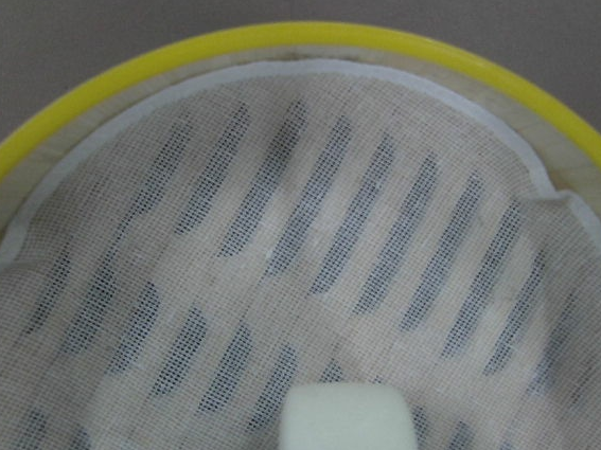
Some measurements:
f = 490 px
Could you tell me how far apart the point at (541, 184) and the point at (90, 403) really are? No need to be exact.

approximately 6 in

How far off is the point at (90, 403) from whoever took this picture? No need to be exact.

approximately 6 in

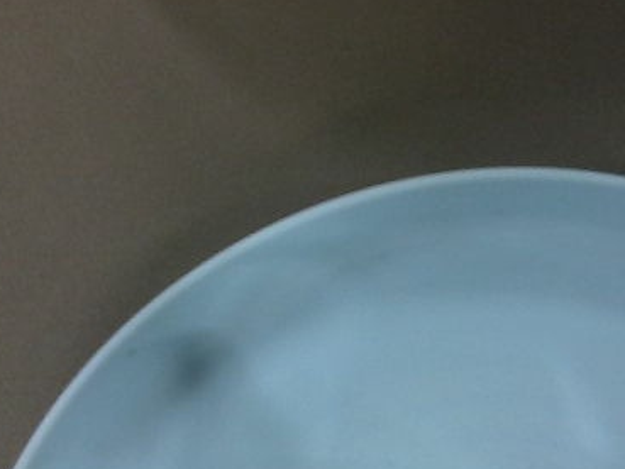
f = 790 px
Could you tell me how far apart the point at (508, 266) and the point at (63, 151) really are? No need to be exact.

approximately 3 in

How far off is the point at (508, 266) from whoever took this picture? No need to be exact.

approximately 5 in

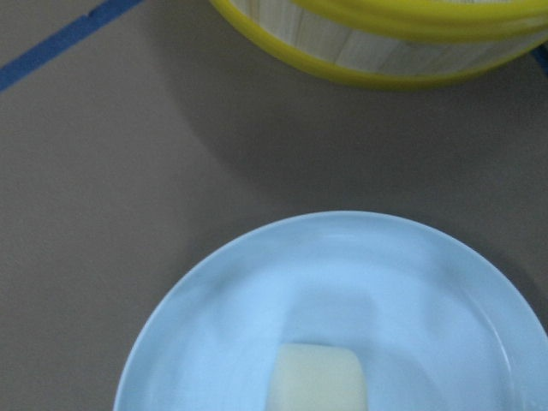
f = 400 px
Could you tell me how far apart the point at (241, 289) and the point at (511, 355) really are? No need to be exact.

approximately 5 in

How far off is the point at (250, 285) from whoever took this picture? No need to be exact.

approximately 7 in

